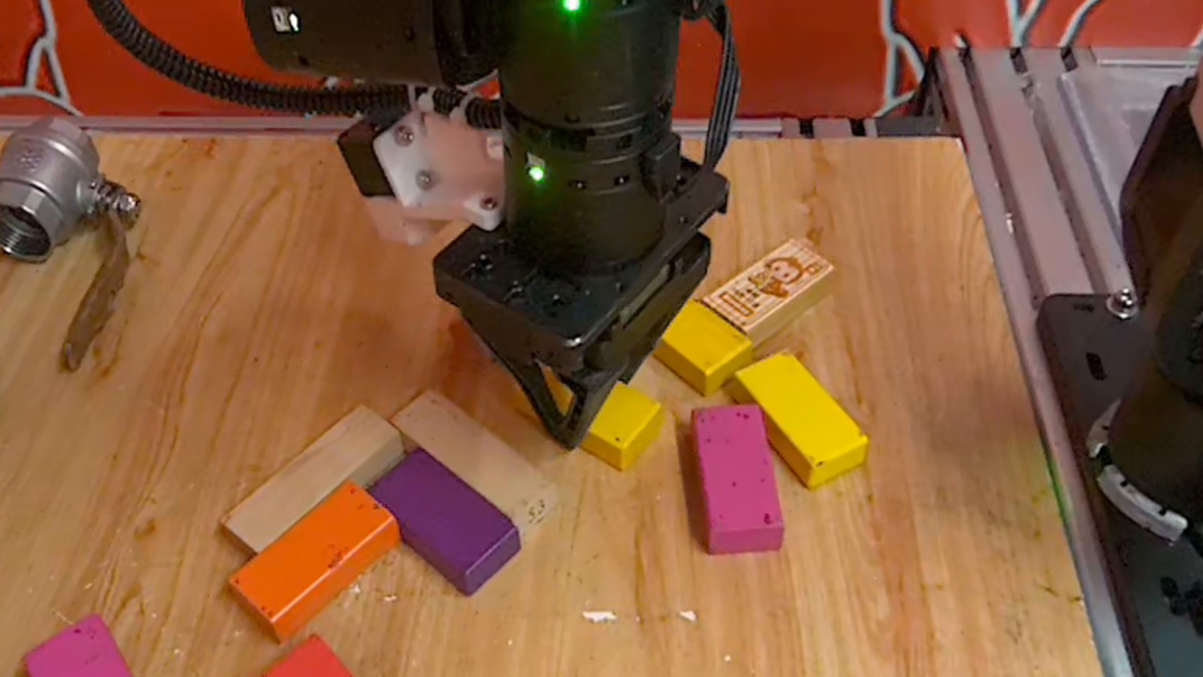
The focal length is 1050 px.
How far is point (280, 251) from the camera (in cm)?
54.5
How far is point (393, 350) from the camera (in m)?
0.49
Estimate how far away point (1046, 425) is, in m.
0.45
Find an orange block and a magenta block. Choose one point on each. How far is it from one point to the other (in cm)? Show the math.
Orange block: at (345, 535), depth ≈ 41.1 cm
Magenta block: at (740, 510), depth ≈ 41.1 cm
Offset across the image ≈ 15.4 cm
Depth offset = 41.1 - 41.1 = 0.0 cm
Total distance = sqrt(offset across the image^2 + depth offset^2) = sqrt(15.4^2 + 0.0^2) = 15.4 cm
